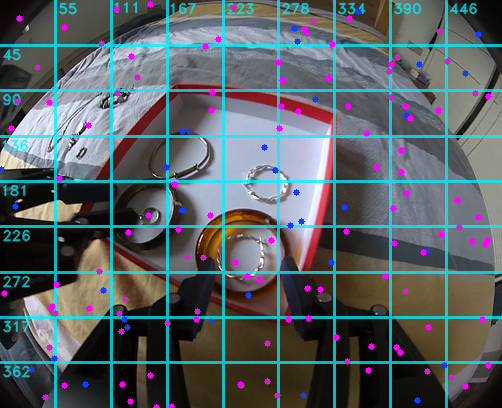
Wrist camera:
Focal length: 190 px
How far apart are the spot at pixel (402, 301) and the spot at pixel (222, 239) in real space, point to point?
0.192 m.
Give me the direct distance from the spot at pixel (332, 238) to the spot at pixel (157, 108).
0.242 m.
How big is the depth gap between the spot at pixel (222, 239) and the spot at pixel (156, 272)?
0.039 m.
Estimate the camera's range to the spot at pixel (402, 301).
0.132 m.
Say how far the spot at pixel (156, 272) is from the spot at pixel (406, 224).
0.252 m.
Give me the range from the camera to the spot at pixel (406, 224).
0.165 m.
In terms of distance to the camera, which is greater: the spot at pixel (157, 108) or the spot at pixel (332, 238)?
The spot at pixel (157, 108).
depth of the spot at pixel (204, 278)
0.096 m.
